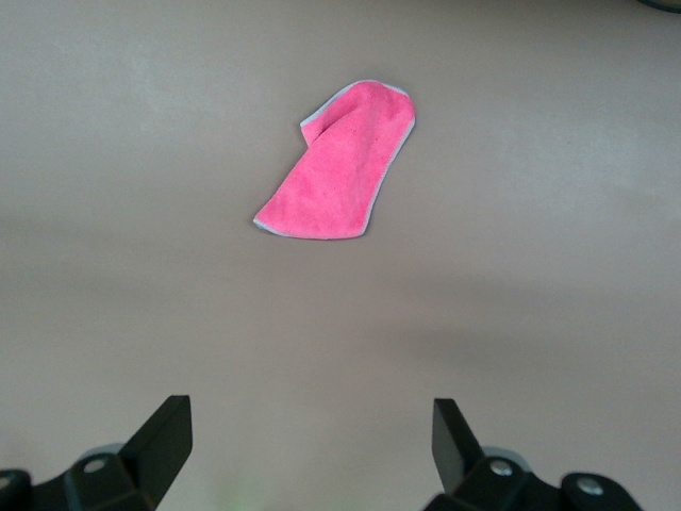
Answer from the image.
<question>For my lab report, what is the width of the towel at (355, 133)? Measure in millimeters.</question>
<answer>111 millimeters</answer>
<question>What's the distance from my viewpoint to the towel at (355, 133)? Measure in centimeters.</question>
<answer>52.3 centimeters</answer>
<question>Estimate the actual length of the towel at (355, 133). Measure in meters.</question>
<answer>0.226 meters</answer>
